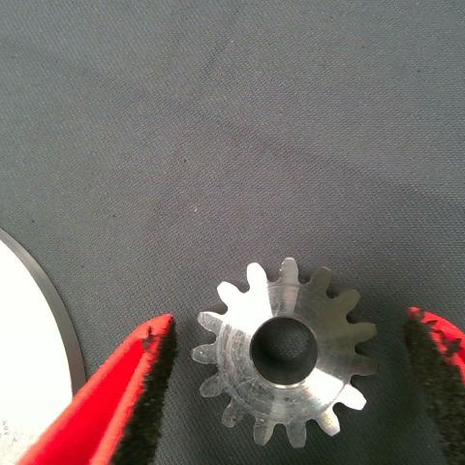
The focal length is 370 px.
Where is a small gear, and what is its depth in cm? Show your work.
Location: (286, 392)
Edges: (192, 352), (356, 352)
Span in pixels = 356 - 192 = 164 px
Real span: about 3.9 cm
Depth = focal length * real span / span in pixels = 370 * 3.9 / 164 = 8.8 cm
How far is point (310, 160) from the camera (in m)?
0.114
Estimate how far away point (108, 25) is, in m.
0.122
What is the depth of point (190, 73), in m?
0.118
